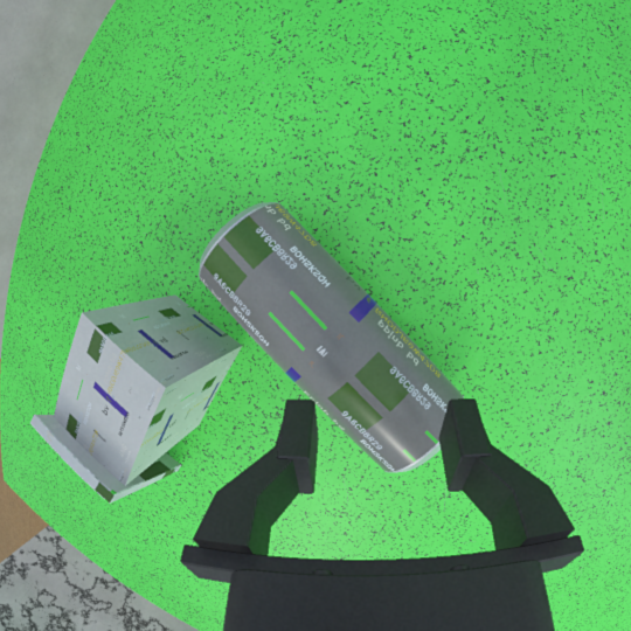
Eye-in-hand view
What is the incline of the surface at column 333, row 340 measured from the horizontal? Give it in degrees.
16 degrees
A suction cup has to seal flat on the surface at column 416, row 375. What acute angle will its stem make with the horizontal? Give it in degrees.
40 degrees
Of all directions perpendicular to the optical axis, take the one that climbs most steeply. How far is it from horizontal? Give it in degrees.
15 degrees
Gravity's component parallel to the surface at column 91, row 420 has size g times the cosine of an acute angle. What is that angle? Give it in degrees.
90 degrees
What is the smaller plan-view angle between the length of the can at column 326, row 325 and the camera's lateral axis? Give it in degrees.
45 degrees
